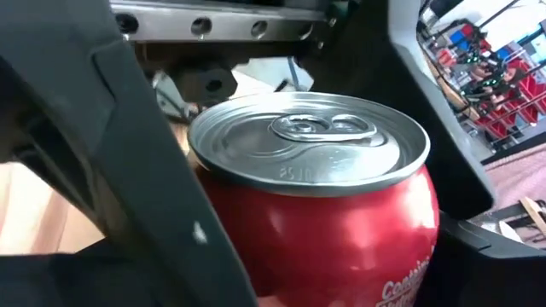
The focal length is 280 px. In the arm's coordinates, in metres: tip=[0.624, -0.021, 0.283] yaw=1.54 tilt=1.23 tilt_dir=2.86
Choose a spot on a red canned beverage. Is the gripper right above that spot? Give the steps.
Red canned beverage: pixel (313, 175)
Where the gripper would land: (298, 197)
Error right in the picture ≈ -0.025 m, ignoring height (the point only appears right of the landing spot because of the viewpoint)
Error up in the picture ≈ -0.026 m, ignoring height (the point only appears above the landing spot because of the viewpoint)
Picture right, in the arm's axes = (cos(yaw), sin(yaw)) = (cos(1.54), sin(1.54)) = (0.031, 1.000)
Picture up, in the arm's axes = (-sin(yaw), cos(yaw)) = (-1.000, 0.031)
Move = error right · picture right + error up · picture up = -0.025 · (0.031, 1.000) + (-0.026) · (-1.000, 0.031) = (0.025, -0.026) m
Goal = tip + move = (0.624, -0.021) + (0.025, -0.026) = (0.649, -0.047) m
Distance to move = √(0.025² + (-0.026)²) = 0.036 m
Lined up (within 0.02 m)? 0.036 ≥ 0.02, so no
